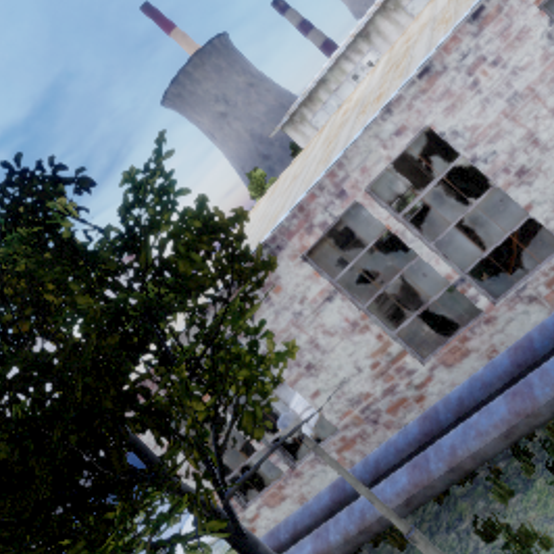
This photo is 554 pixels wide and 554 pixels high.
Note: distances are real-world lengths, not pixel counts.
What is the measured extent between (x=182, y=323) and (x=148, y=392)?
8958 mm

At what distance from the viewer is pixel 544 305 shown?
11.8 m

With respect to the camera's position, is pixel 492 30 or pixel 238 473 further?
pixel 238 473

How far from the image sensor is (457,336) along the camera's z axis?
1288cm

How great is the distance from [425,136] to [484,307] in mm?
12390

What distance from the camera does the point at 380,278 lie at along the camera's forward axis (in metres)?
16.2

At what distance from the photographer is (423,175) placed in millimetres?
20818

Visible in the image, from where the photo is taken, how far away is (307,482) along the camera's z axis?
1590 cm

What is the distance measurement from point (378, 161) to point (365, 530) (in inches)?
229

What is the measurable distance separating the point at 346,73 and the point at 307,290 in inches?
900

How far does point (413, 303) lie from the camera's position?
1625 cm

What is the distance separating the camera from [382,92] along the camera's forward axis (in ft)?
39.6

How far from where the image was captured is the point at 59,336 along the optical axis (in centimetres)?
1021

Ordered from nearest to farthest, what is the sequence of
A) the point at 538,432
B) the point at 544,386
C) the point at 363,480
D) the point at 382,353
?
the point at 544,386 → the point at 538,432 → the point at 363,480 → the point at 382,353

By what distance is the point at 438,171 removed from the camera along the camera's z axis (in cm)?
2397

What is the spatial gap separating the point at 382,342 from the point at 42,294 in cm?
644

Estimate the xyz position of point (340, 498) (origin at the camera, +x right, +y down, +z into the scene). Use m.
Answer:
(1.13, 3.67, 12.45)

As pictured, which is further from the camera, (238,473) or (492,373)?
(238,473)

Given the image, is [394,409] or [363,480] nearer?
[363,480]

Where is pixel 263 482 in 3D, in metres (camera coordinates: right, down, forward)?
(-0.30, 5.00, 18.40)

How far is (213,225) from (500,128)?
16.4 ft

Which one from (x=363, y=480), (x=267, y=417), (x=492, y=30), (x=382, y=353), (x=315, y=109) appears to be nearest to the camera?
(x=492, y=30)

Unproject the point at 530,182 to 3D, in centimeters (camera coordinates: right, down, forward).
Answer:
(421, -161, 1081)
